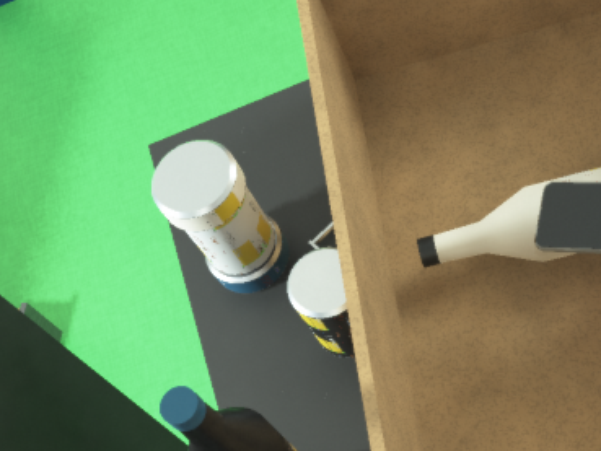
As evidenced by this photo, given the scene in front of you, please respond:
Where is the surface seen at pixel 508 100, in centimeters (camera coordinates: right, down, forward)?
(22.6, -13.6, 125.7)

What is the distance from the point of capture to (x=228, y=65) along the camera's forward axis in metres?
2.579

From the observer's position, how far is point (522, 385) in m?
1.102

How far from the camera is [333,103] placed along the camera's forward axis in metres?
1.100

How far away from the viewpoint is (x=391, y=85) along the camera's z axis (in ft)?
4.297

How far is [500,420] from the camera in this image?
42.98 inches

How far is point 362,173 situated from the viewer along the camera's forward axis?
46.45 inches

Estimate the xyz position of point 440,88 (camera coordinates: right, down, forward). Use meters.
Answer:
(0.155, -0.151, 1.289)

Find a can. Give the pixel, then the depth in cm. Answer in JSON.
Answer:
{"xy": [197, 186], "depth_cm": 110.0}

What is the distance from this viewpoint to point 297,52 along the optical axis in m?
2.542

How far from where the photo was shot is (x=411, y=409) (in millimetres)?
1084
